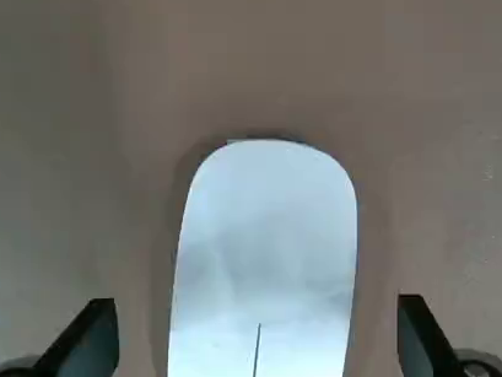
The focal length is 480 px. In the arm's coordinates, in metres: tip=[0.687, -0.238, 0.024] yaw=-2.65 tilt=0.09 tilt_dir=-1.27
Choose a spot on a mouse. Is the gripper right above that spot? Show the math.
Mouse: at (259, 280)
Spot straight below the gripper: (261, 300)
Gap right in the picture ≈ -0.001 m
Gap up in the picture ≈ 0.007 m
Picture right, in the arm's axes = (cos(yaw), sin(yaw)) = (cos(-2.65), sin(-2.65)) = (-0.882, -0.472)
Picture up, in the arm's axes = (-sin(yaw), cos(yaw)) = (0.472, -0.882)
Move = gap right × picture right + gap up × picture up = -0.001 × (-0.882, -0.472) + 0.007 × (0.472, -0.882) = (0.004, -0.006) m
New position = tip + move = (0.687, -0.238) + (0.004, -0.006) = (0.691, -0.244) m
Length of the move = √(0.004² + (-0.006)²) = 0.007 m
Lined up (within 0.02 m)? 0.007 < 0.02, so yes
